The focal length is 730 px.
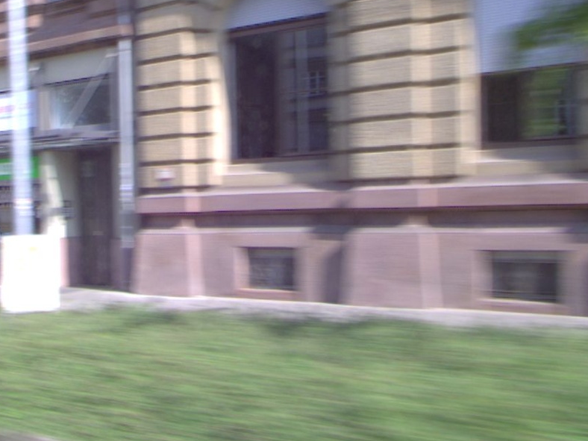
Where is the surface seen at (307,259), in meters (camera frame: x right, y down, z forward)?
(0.17, 0.55, 11.02)

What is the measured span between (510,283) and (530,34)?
4.75 metres

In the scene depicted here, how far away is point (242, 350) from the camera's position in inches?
231

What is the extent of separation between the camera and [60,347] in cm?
601

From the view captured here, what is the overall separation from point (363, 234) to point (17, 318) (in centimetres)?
515

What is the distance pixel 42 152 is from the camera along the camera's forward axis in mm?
13281

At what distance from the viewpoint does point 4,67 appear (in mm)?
13719

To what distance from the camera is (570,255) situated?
31.9ft

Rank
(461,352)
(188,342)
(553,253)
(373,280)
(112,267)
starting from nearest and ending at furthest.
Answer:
(461,352)
(188,342)
(553,253)
(373,280)
(112,267)

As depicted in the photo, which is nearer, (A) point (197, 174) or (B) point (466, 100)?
(B) point (466, 100)

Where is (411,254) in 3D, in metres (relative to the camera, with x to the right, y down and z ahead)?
(1.55, 0.44, 10.23)

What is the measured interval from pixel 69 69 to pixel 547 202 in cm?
832

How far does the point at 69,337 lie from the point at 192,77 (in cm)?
659

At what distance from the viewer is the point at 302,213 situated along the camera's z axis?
36.8 ft

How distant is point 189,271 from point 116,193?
2.75 m

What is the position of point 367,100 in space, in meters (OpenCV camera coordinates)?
(0.99, -1.61, 10.54)

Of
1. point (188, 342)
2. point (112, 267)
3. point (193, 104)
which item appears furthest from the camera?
point (112, 267)

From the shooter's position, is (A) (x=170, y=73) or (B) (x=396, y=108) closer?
(B) (x=396, y=108)

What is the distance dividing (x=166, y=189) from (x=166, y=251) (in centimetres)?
99

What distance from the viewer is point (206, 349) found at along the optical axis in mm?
5697

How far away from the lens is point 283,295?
11168 mm

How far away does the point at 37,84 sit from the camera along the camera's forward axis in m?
13.1

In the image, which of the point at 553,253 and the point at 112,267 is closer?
the point at 553,253
